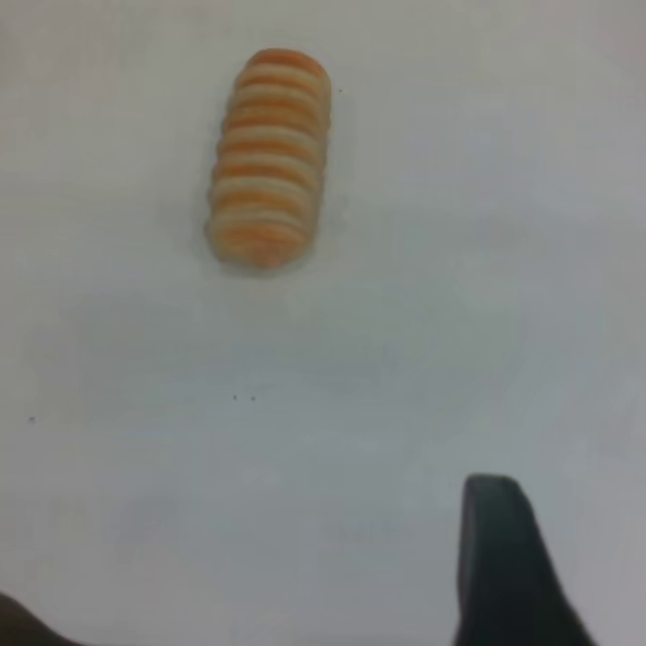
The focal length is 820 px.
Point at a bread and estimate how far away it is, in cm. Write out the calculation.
Location: (269, 156)
Edges: (216, 150), (326, 168)
Size in the image = sqrt((326 - 216)^2 + (168 - 150)^2) = 111 px
Real size ≈ 6.5 cm
Depth = focal length * real size / size in the image = 820 * 6.5 / 111 = 48.0 cm
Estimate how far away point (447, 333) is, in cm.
46.6
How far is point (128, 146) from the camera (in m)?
0.519
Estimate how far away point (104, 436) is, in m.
0.436
